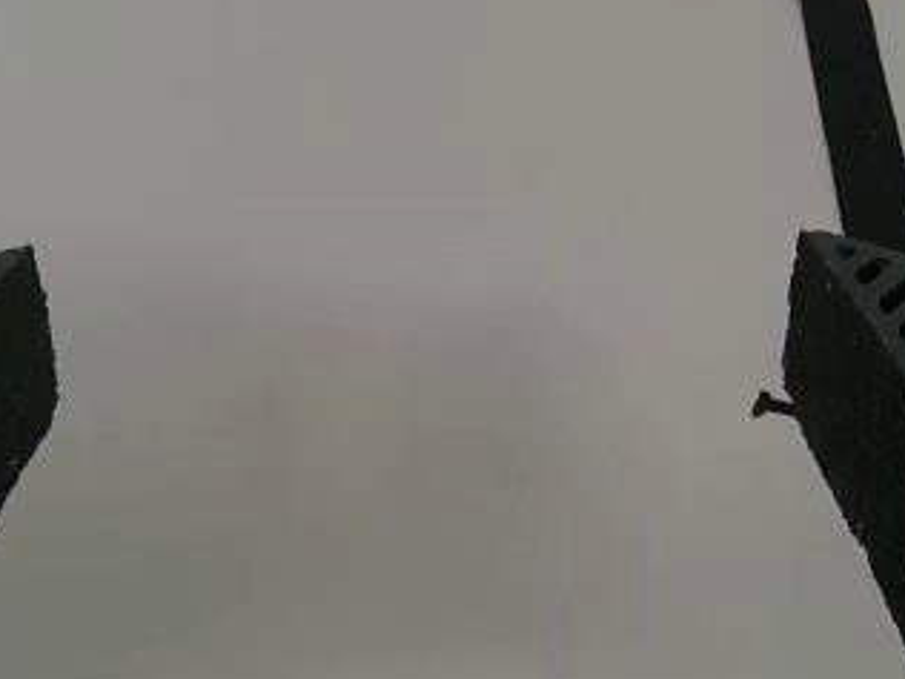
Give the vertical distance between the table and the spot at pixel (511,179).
0.0 inches
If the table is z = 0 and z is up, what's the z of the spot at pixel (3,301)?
7.1 inches
